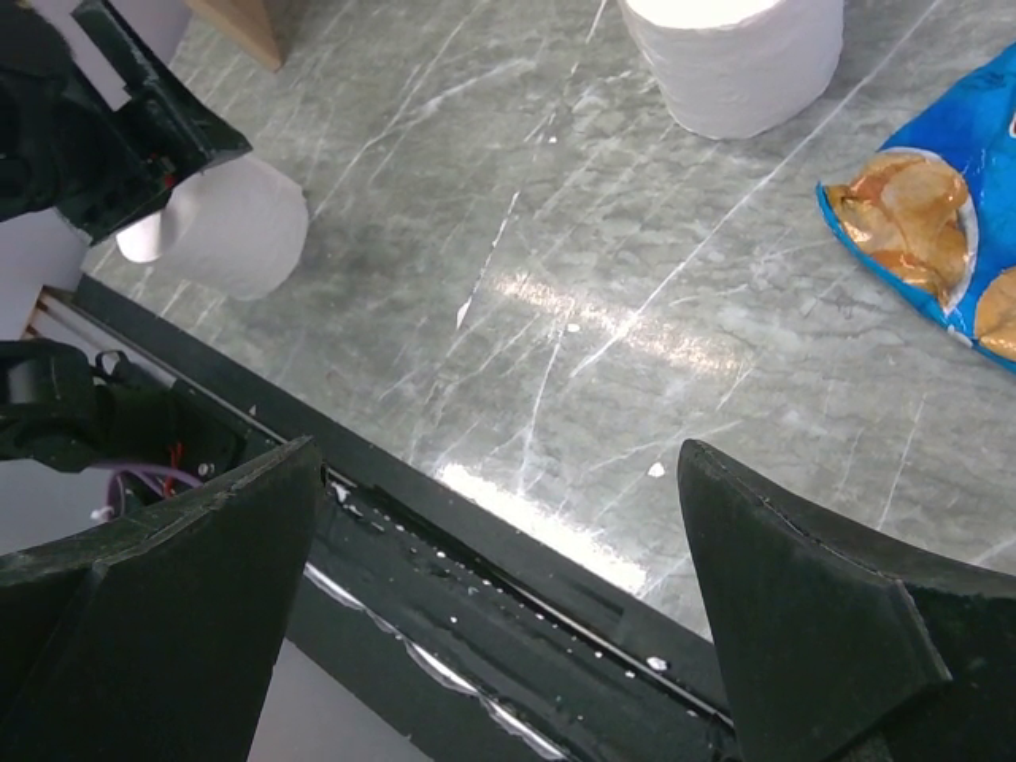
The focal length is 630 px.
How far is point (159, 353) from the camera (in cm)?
60.5
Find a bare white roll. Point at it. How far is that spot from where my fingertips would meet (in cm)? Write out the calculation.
Where the fingertips would meet: pixel (497, 455), depth: about 14.9 cm
Bare white roll: pixel (738, 67), depth: about 32.4 cm
Ahead = object depth - fingertip depth = 32.4 - 14.9 = 17.5 cm
Right of the fingertips: about 12.0 cm
Down from the fingertips: about -18.2 cm
Distance = sqrt(ahead^2 + right^2 + down^2) = sqrt(17.5^2 + 12.0^2 + (-18.2)^2) = 28.0 cm
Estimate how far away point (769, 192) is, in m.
0.37
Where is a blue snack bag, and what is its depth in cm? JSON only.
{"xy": [926, 215], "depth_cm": 30.9}
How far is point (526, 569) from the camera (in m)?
0.40
